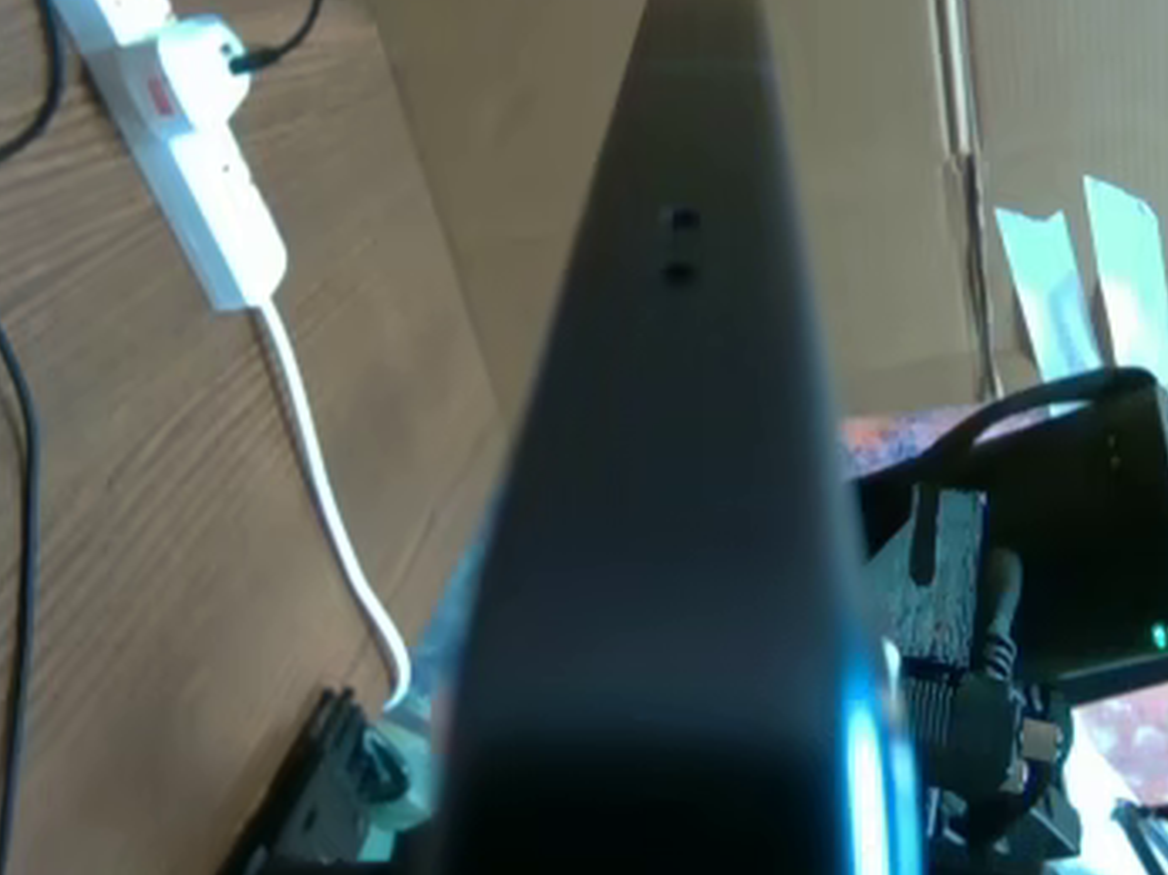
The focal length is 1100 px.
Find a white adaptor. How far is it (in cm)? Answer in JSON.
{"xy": [156, 55], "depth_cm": 51.8}
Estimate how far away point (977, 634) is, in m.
0.231
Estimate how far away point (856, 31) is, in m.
0.824
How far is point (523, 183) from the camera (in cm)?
91.9
